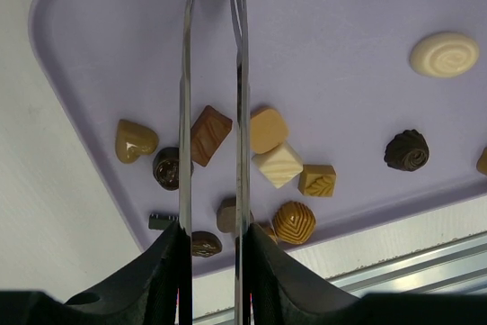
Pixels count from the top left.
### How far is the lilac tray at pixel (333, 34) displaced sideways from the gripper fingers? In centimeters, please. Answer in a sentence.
Seen from the wrist camera, the lilac tray at pixel (333, 34) is offset from the fingertips by 7.3 centimeters right.

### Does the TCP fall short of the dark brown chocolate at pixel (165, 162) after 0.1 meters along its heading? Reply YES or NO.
NO

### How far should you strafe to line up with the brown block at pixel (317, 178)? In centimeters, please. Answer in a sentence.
The left/right gap between the gripper fingers and the brown block at pixel (317, 178) measures 7.1 centimeters right.

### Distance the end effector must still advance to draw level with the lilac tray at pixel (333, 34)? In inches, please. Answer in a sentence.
Depth-wise, along the approach, the lilac tray at pixel (333, 34) lies in front of the fingers by 5.0 inches.

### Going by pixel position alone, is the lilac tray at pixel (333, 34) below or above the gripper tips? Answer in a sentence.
In the image, the lilac tray at pixel (333, 34) is above the gripper tips.

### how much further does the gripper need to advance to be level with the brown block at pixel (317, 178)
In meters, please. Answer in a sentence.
Ignoring sideways offset, the brown block at pixel (317, 178) is ahead of the fingertips along the approach axis by 0.082 meters.

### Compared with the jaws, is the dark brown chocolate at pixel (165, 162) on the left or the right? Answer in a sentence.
To grasp the dark brown chocolate at pixel (165, 162), the jaws have to slide left.

